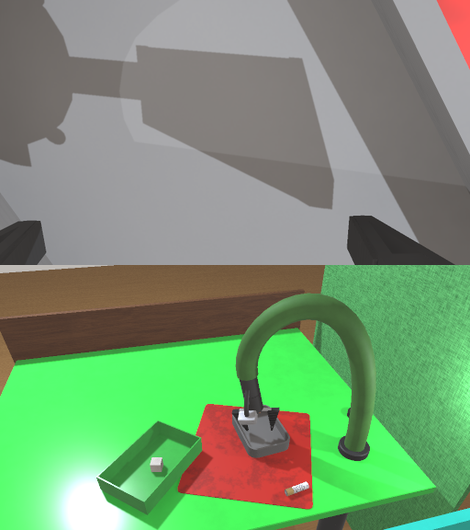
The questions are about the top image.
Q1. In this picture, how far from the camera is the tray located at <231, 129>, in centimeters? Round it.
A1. About 11 centimeters from the camera.

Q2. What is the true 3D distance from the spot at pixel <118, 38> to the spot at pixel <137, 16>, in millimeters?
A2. It comes to 8 millimeters.

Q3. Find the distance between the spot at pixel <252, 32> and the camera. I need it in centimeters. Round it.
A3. Somewhere near 10 centimeters.

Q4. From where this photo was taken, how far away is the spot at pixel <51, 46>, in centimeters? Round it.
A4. Estimated at 11 centimeters.

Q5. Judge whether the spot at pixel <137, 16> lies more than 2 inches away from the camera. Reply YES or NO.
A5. YES.

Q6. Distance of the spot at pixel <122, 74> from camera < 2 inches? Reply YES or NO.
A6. NO.

